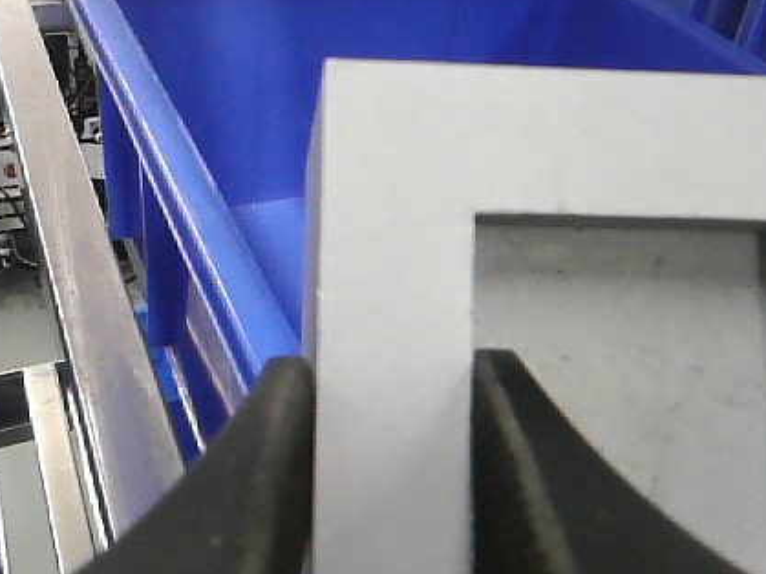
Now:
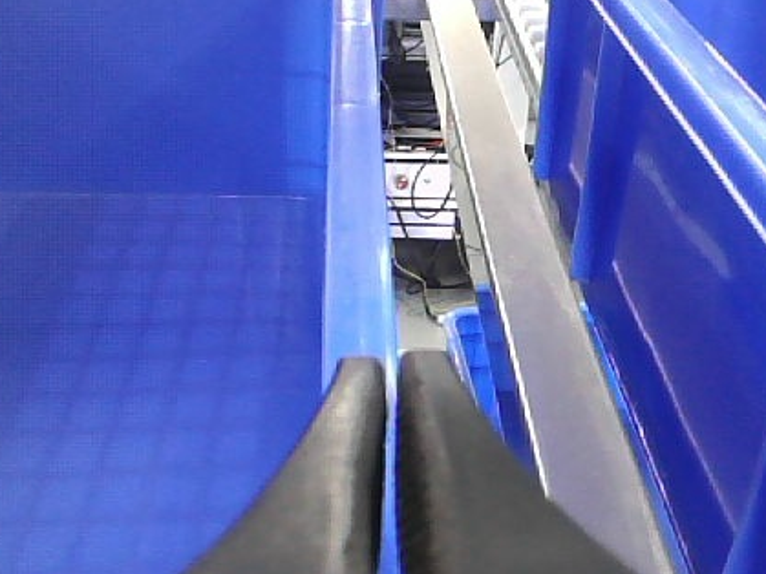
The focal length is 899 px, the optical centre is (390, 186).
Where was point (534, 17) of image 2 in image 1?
hidden
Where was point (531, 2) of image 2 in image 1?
hidden
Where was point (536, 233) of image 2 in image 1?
[114, 305]
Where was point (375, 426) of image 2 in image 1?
on the gripper
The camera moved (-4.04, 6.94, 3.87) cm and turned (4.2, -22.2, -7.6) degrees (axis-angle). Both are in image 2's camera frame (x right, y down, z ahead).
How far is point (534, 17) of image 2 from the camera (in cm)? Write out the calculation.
Match in image 1: hidden, so can't triangulate
Depth: about 85.3 cm
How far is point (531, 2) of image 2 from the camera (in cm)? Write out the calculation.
Match in image 1: hidden, so can't triangulate
Depth: about 88.3 cm
